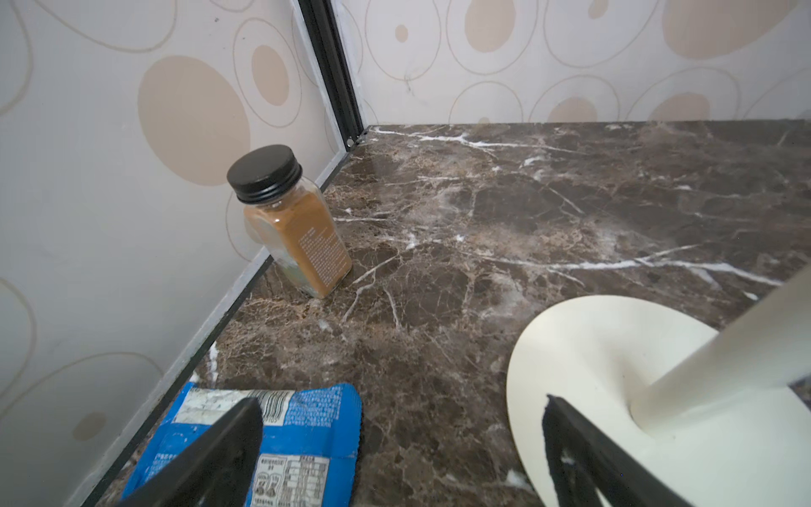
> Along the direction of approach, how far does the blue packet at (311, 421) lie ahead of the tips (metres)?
about 0.043 metres
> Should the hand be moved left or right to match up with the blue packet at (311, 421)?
left
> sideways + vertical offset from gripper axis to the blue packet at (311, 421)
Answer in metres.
left by 0.053 metres, down by 0.067 metres
